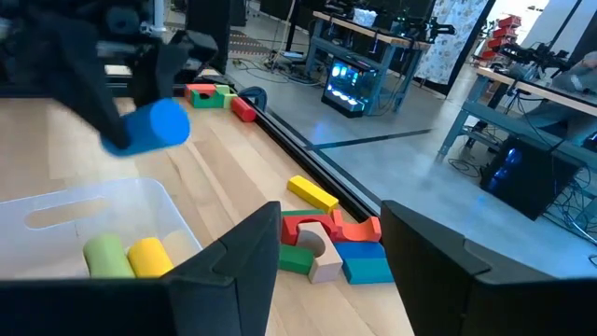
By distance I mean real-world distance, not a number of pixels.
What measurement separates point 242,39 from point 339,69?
1.785 m

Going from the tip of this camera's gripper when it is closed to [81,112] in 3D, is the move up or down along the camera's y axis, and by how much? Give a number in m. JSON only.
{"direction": "up", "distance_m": 0.054}

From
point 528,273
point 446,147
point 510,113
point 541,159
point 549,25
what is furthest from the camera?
point 549,25

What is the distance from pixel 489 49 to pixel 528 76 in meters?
2.048

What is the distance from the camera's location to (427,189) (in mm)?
2455

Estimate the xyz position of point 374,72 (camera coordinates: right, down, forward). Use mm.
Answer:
(865, -1098, 3497)

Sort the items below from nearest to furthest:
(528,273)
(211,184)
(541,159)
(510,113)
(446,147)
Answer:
(528,273) < (211,184) < (541,159) < (510,113) < (446,147)

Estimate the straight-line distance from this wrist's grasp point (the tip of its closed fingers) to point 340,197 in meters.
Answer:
0.349

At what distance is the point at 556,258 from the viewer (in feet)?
6.688

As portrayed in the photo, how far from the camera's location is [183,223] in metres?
0.276

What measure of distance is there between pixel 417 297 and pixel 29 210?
28.5cm

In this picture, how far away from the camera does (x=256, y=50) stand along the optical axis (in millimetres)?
4646

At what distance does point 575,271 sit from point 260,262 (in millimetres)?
2680

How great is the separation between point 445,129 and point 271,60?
2676 millimetres

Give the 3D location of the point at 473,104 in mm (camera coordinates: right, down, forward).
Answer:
(1575, -579, 2742)

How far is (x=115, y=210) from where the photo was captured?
0.281 meters

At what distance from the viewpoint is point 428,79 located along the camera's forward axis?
4.538 m

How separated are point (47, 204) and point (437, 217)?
2253mm

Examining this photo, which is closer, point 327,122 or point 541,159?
point 541,159

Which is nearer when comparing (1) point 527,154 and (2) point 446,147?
(1) point 527,154

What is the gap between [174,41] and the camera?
0.815 feet

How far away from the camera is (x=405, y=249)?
8.7cm

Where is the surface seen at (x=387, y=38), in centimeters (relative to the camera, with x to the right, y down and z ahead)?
(90.4, -132.1, 310.8)

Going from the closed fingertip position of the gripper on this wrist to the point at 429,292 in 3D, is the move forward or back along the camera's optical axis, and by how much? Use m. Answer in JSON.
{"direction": "back", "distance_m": 0.034}

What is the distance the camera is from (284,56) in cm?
460.7

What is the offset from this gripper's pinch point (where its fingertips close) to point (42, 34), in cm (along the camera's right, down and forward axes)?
(-15.5, -9.4, 6.2)

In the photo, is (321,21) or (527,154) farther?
(321,21)
